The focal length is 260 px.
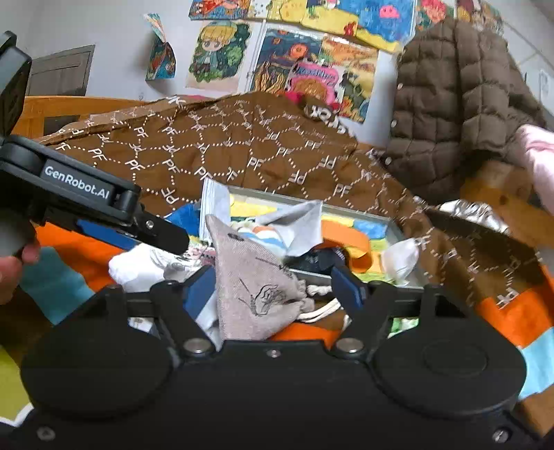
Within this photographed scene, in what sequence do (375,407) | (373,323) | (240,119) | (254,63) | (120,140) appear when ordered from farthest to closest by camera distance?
1. (254,63)
2. (240,119)
3. (120,140)
4. (373,323)
5. (375,407)

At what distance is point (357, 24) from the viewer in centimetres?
82.9

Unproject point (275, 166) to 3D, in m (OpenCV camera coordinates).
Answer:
(-0.010, -0.107, 0.530)

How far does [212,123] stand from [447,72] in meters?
0.672

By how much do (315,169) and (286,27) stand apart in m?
0.775

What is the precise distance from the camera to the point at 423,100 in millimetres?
609

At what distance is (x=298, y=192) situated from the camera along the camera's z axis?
499mm

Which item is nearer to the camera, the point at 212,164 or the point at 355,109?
the point at 212,164

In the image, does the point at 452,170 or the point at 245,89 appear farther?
the point at 245,89

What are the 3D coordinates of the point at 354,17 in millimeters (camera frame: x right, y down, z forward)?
(316, -856, 818)

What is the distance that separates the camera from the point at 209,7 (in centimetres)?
86.0

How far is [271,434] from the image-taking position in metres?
0.032

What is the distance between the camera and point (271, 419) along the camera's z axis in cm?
3.6

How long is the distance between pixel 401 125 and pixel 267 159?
1.531ft

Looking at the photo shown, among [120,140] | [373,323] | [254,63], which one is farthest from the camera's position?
[254,63]

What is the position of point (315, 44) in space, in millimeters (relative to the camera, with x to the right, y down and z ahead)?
(144, -717, 885)

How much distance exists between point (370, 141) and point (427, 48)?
489mm

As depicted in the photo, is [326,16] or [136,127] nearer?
[136,127]

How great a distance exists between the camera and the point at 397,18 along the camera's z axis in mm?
786

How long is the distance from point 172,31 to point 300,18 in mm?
605

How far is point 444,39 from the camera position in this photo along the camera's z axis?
516mm

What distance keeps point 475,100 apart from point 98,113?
1109 mm

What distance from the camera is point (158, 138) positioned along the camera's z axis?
536 mm
